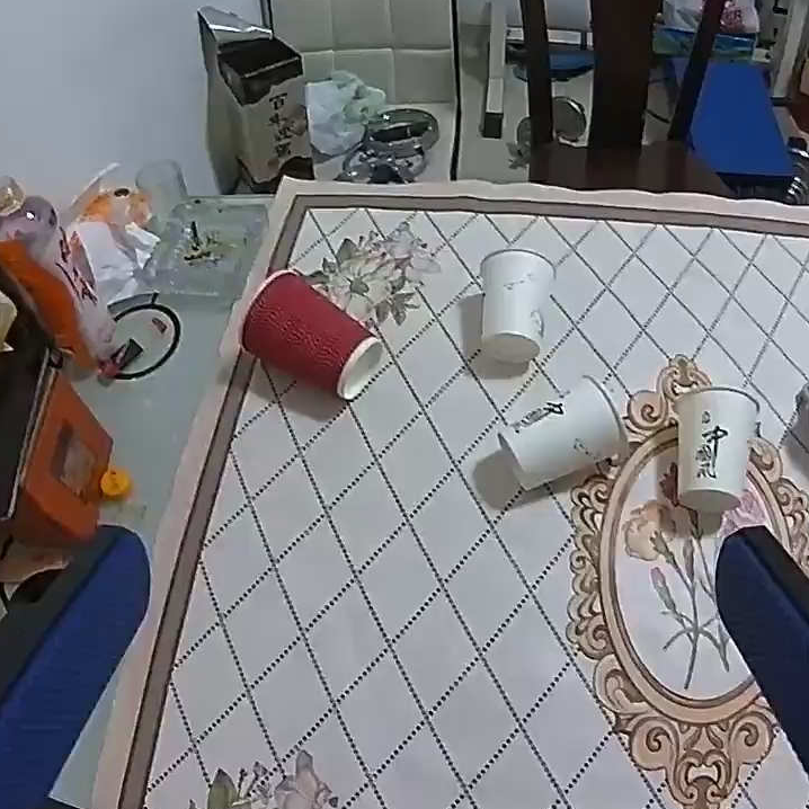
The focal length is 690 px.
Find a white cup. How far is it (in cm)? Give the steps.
Pixel: (512, 307)
Edges: (515, 373), (517, 248)
Size in pixels = sqrt((517 - 515)^2 + (373 - 248)^2) = 125 px
Actual size: about 11.5 cm
Depth = focal length * actual size / size in pixels = 690 * 11.5 / 125 = 63.5 cm
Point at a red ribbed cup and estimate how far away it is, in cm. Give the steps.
Pixel: (308, 335)
Edges: (285, 377), (334, 303)
Size in pixels = sqrt((334 - 285)^2 + (377 - 303)^2) = 89 px
Actual size: about 7.8 cm
Depth = focal length * actual size / size in pixels = 690 * 7.8 / 89 = 60.5 cm
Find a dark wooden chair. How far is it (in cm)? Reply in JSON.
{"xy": [621, 37], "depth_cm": 120.8}
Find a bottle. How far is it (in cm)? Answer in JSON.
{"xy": [51, 273], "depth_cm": 56.0}
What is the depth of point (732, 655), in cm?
45.1
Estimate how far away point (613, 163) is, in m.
1.35
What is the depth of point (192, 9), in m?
1.04
